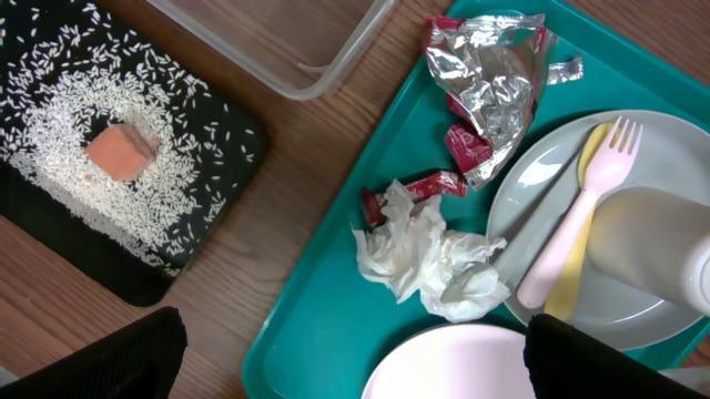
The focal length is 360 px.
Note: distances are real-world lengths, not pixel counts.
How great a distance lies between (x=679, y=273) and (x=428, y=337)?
0.177 meters

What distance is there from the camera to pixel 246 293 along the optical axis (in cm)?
32.5

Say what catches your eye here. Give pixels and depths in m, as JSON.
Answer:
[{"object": "grey-green plate", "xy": [533, 188], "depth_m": 0.277}, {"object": "orange cube", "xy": [120, 150], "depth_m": 0.282}, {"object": "white cup", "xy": [666, 244], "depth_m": 0.217}, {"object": "red wrapper", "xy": [416, 192], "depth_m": 0.274}, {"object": "pink fork", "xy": [577, 211], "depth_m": 0.270}, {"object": "napkin", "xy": [427, 255], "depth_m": 0.250}]

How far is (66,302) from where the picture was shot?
0.343 metres

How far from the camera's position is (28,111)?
30.7cm

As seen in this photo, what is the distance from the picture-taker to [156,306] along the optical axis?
0.334m

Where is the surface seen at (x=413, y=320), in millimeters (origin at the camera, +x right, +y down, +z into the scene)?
(50, 104, 312)

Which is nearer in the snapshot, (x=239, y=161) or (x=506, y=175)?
(x=506, y=175)

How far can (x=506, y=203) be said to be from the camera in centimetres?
27.8

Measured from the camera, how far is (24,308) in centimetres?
34.8

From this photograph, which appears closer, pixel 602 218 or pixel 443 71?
pixel 443 71

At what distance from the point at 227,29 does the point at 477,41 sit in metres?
0.191

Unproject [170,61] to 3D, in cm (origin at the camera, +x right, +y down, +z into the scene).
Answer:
(-15.0, -11.3, 29.0)

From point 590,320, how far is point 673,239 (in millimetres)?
109

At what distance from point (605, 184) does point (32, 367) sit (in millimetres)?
546

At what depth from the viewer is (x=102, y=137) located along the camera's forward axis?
281 mm

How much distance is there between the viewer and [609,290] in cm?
28.9

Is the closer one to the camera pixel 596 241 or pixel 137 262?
pixel 596 241
